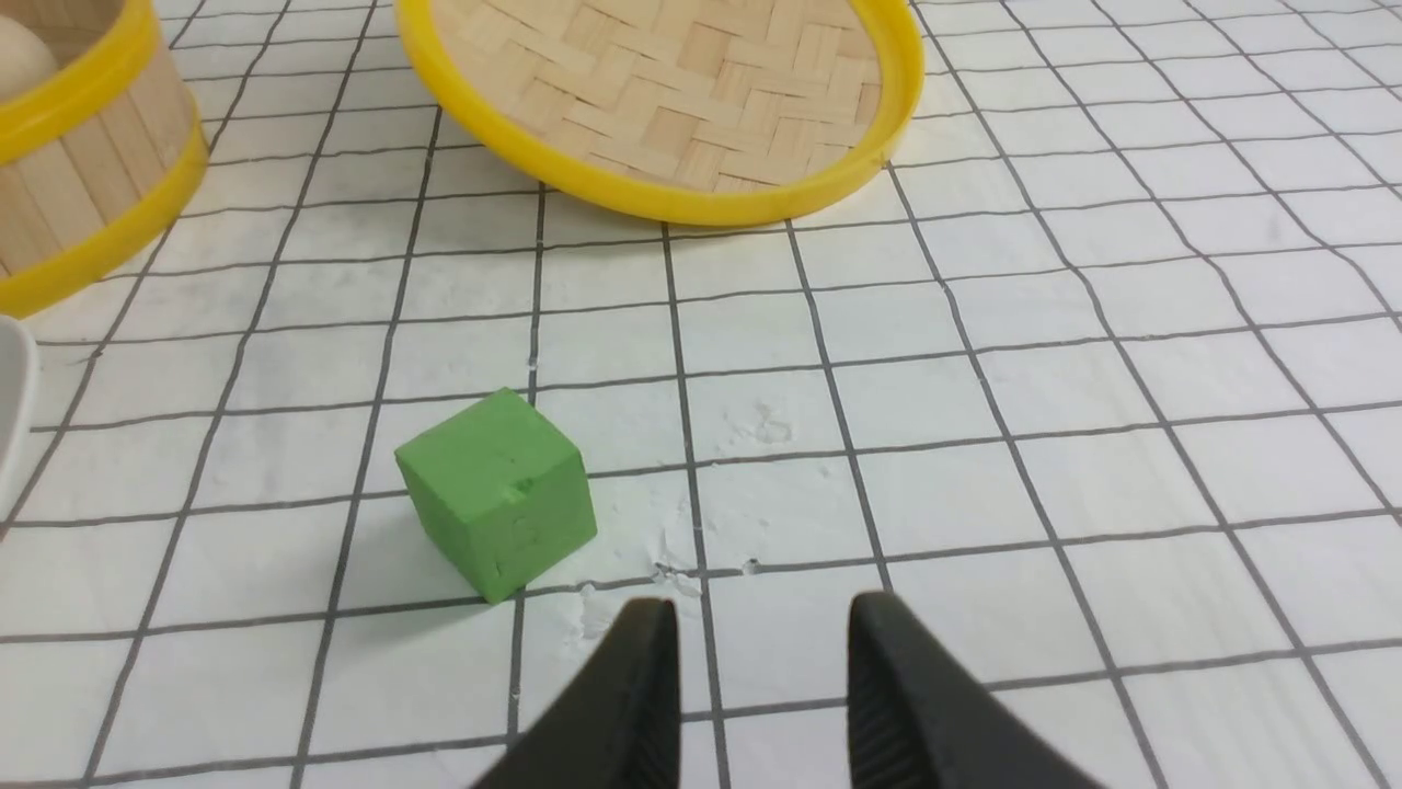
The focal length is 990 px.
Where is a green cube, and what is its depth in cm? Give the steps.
Position in the image: (494, 467)
Endpoints: (454, 417), (550, 565)
Size in pixels = sqrt((550 - 454)^2 + (565 - 417)^2) = 176 px
Real size: about 4.6 cm
Depth = focal length * real size / size in pixels = 990 * 4.6 / 176 = 25.9 cm
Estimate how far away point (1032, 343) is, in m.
0.33
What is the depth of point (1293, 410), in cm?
30.1
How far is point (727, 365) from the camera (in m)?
0.32
